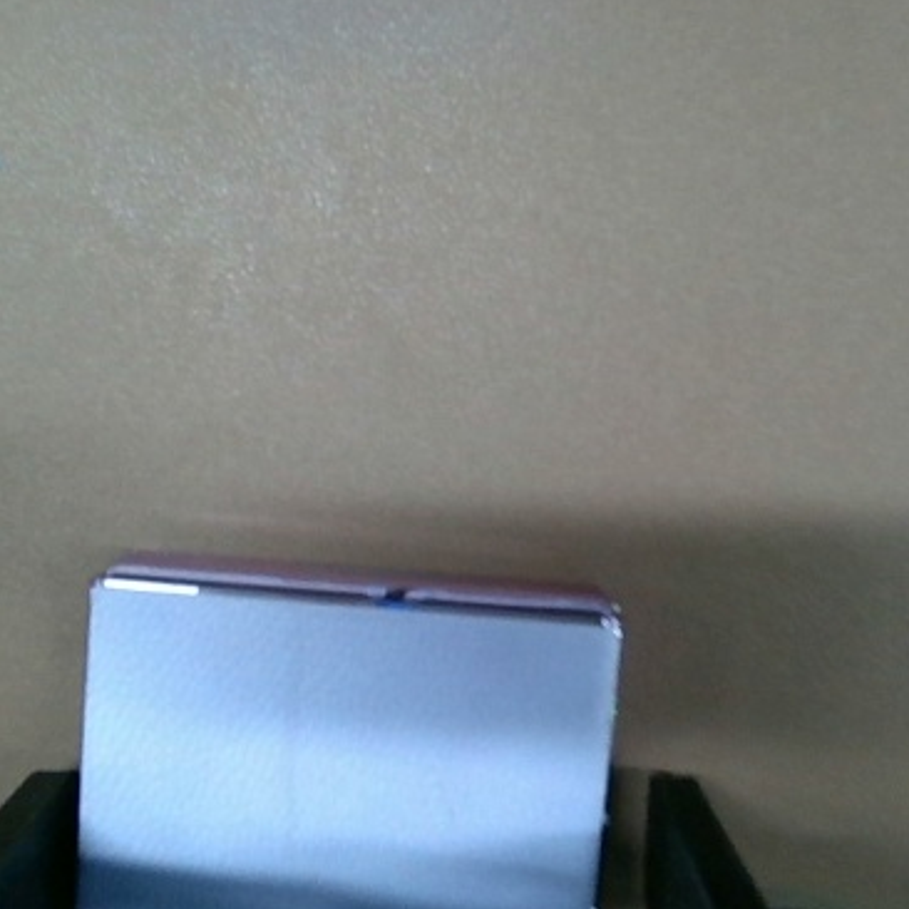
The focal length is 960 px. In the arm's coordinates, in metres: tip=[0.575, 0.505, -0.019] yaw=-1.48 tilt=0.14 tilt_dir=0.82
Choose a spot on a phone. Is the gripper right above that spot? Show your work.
Phone: pixel (346, 798)
Going straight down, the gripper lands at: (375, 800)
Error right in the picture ≈ 0.001 m
Error up in the picture ≈ 0.013 m
Picture right, in the arm's axes = (cos(yaw), sin(yaw)) = (cos(-1.48), sin(-1.48)) = (0.091, -0.996)
Picture up, in the arm's axes = (-sin(yaw), cos(yaw)) = (0.996, 0.091)
Move = error right × picture right + error up × picture up = 0.001 × (0.091, -0.996) + 0.013 × (0.996, 0.091) = (0.013, 0.000) m
New position = tip + move = (0.575, 0.505) + (0.013, 0.000) = (0.588, 0.505) m
Distance to move = √(0.013² + 0.000²) = 0.013 m
Lined up (within 0.02 m)? 0.013 < 0.02, so yes
